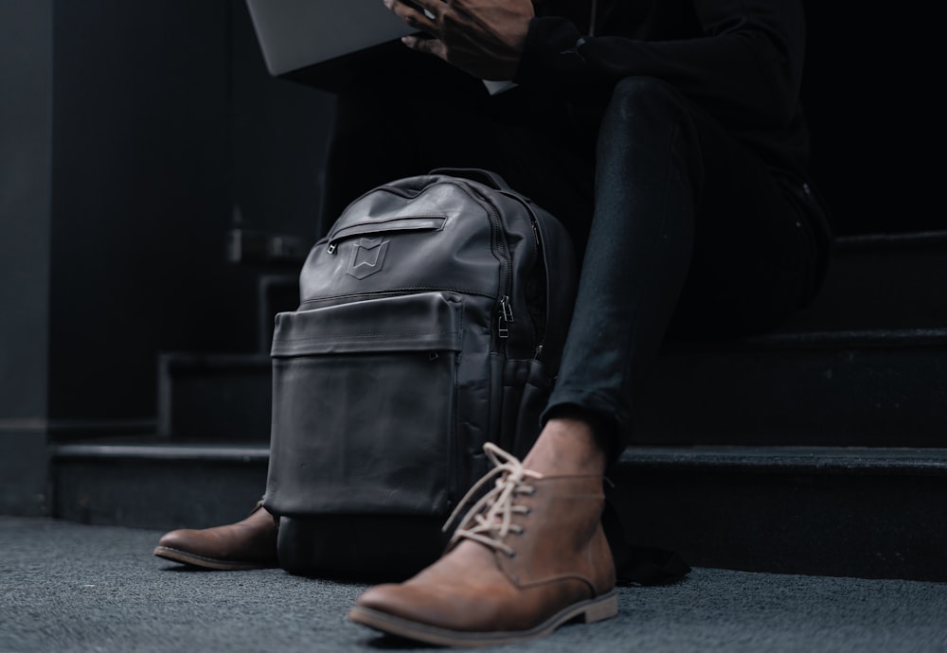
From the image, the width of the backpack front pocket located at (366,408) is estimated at 0.21 meters.
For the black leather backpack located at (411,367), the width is 0.31 meters.
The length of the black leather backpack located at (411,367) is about 0.49 meters.
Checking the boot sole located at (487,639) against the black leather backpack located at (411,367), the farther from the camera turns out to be the black leather backpack.
